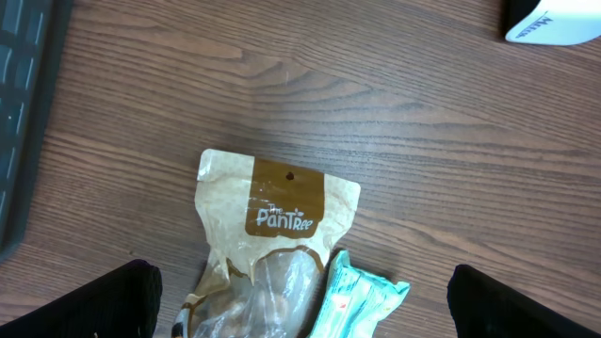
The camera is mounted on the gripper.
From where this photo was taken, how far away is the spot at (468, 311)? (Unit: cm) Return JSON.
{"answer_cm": 8.5}

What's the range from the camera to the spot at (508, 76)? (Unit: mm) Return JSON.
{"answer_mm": 312}

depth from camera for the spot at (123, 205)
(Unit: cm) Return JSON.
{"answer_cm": 29.4}

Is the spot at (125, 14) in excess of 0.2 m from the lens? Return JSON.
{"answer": true}

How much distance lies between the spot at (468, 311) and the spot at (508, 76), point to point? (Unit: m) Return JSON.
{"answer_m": 0.313}

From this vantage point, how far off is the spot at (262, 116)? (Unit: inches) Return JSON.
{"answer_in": 11.8}

